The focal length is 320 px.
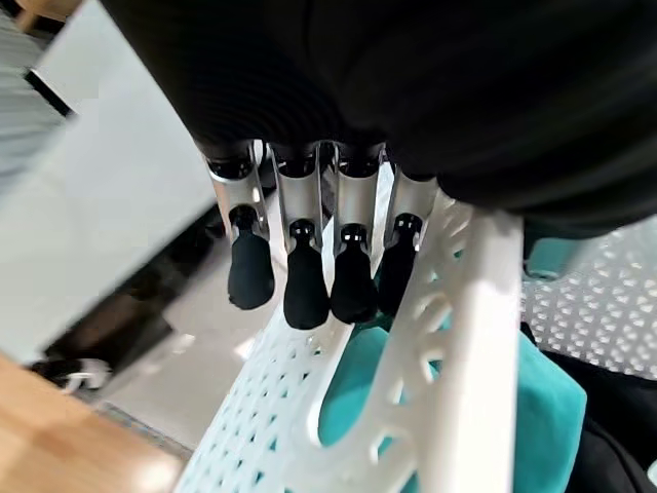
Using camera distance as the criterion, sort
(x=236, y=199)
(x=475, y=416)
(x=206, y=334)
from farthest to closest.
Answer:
(x=206, y=334) → (x=236, y=199) → (x=475, y=416)

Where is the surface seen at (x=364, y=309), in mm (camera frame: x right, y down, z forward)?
(10, 16, 113)

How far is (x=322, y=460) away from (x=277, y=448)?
0.113ft

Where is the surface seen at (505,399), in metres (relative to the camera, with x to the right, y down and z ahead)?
(0.033, 0.026, 0.062)

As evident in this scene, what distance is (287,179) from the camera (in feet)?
0.390

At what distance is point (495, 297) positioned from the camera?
0.225ft

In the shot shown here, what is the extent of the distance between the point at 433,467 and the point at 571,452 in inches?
3.81

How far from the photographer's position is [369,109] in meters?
0.062

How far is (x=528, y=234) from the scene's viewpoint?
0.084 metres

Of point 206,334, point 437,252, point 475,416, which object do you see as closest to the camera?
point 475,416

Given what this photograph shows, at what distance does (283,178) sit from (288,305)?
0.159 feet

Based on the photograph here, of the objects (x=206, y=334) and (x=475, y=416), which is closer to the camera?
(x=475, y=416)

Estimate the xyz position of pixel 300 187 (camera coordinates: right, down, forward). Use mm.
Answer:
(-13, -30, 123)

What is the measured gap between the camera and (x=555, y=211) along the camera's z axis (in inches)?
2.58

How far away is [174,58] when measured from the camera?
0.064 m

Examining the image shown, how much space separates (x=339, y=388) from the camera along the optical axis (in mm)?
120

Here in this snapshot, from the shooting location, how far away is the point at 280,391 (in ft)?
0.466

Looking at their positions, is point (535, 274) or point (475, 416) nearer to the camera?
point (475, 416)

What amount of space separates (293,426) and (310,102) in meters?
0.104

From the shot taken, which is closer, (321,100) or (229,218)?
(321,100)

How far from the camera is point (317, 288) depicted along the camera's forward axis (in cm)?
12.5

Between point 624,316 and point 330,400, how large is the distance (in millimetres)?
272

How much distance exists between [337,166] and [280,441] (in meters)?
0.104
